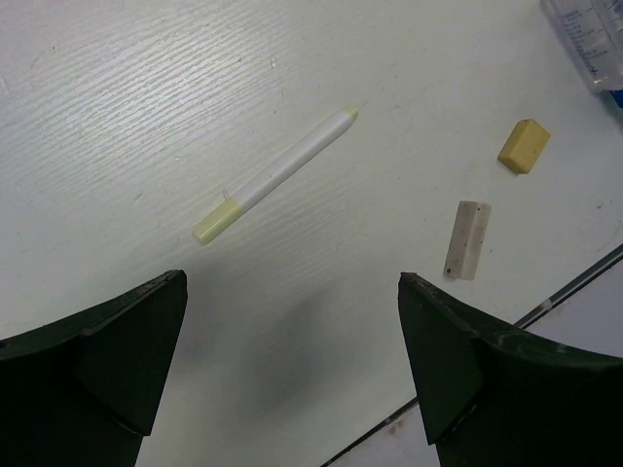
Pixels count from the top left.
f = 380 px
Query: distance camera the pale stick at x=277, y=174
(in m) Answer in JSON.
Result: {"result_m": 0.233}
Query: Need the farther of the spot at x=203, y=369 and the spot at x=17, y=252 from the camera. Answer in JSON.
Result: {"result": "spot at x=203, y=369"}
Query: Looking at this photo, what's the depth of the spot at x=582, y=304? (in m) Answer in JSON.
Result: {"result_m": 0.316}
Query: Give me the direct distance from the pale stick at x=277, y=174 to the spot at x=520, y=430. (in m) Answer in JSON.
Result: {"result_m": 0.189}
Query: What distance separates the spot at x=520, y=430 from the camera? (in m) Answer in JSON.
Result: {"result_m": 0.066}
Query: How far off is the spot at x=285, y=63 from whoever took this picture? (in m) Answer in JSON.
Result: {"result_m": 0.226}
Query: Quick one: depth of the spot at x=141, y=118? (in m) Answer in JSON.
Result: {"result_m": 0.210}
